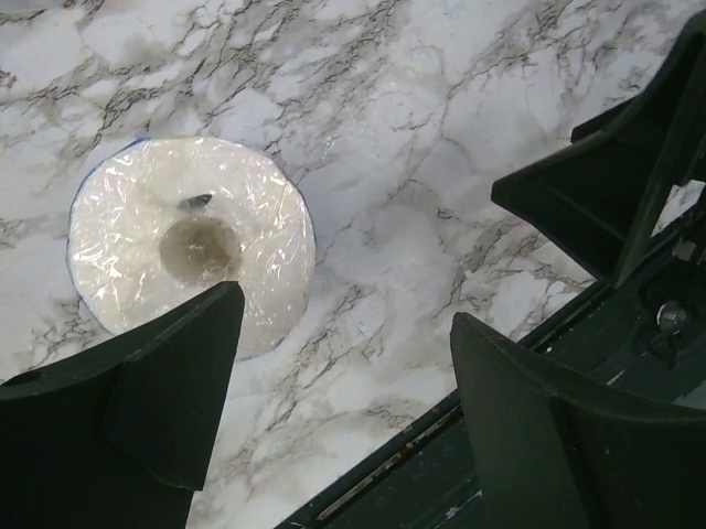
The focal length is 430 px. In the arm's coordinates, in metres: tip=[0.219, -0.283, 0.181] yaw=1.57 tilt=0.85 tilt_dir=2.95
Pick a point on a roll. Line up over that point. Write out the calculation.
Roll: at (180, 215)
Going straight down, the gripper lands at: (315, 302)
Error right in the image: about -0.061 m
Error up in the image: about 0.042 m
Image right, in the arm's axes = (cos(yaw), sin(yaw)) = (cos(1.57), sin(1.57)) = (0.001, 1.000)
Image up, in the arm's axes = (-sin(yaw), cos(yaw)) = (-1.000, 0.001)
Move = error right * image right + error up * image up = -0.061 * (0.001, 1.000) + 0.042 * (-1.000, 0.001) = (-0.042, -0.061) m
Goal = tip + move = (0.219, -0.283) + (-0.042, -0.061) = (0.177, -0.344) m
Distance to move = sqrt((-0.042)^2 + (-0.061)^2) = 0.074 m
Lined up to begin with (within 0.02 m)? 0.074 >= 0.02, so no
